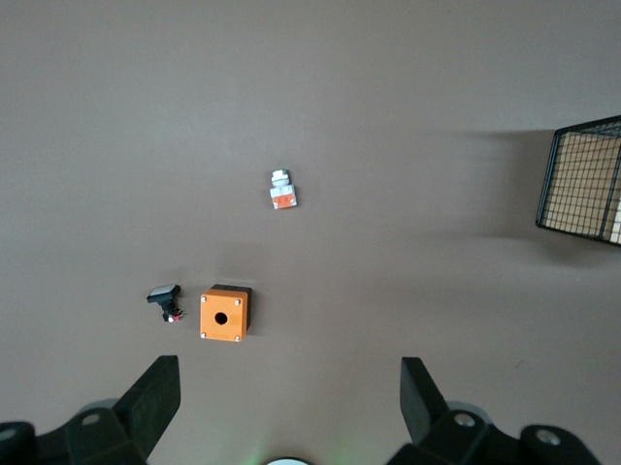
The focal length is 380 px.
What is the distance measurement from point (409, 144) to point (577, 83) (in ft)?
0.89

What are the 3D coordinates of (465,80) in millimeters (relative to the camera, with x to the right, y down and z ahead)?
(240, -247, 592)

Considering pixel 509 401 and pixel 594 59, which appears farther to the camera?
pixel 509 401

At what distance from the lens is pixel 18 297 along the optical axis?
71.7 centimetres

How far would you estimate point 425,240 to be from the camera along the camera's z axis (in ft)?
2.09

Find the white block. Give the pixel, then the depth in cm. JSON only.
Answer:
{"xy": [281, 191], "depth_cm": 61.6}

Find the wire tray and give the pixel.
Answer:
[583,178]

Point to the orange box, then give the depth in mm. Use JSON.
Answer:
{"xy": [225, 314], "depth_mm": 632}

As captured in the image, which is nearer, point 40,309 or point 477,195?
point 477,195

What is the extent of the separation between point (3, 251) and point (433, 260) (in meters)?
0.79

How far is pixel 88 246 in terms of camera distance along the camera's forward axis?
0.69m

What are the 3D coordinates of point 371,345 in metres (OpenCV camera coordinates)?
(0.103, 0.196, 0.675)

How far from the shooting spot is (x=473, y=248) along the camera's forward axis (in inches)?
24.91

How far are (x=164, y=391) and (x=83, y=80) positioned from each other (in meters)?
0.69

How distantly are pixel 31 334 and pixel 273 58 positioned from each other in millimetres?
694

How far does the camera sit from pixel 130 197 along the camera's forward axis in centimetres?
66.8

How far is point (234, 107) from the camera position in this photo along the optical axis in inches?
24.71

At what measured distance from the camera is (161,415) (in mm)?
135

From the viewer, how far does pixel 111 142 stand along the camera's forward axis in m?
0.66

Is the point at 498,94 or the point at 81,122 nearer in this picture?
the point at 498,94
